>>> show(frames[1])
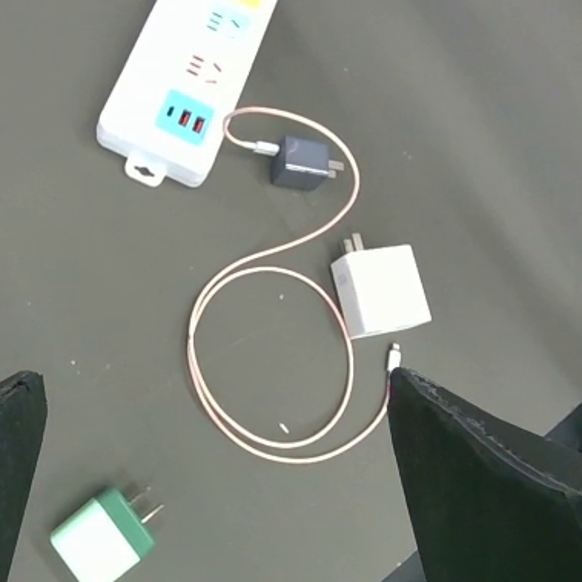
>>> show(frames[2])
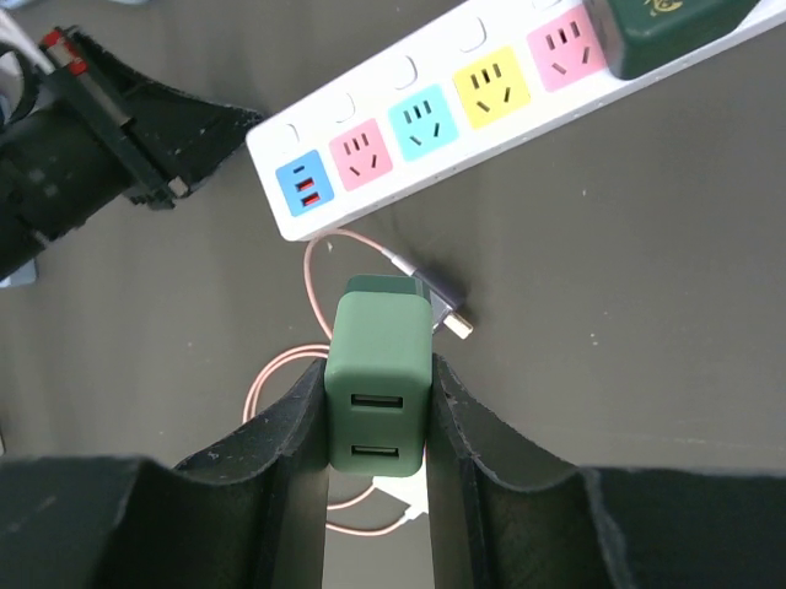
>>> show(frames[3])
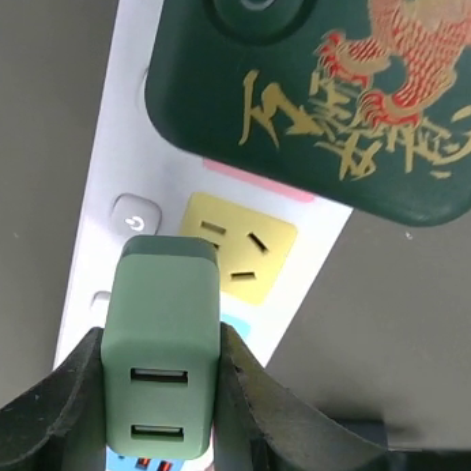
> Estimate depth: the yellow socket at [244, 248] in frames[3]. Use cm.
16.6 centimeters
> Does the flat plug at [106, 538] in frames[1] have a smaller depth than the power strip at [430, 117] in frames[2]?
no
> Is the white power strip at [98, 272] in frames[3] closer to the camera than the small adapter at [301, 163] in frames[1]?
yes
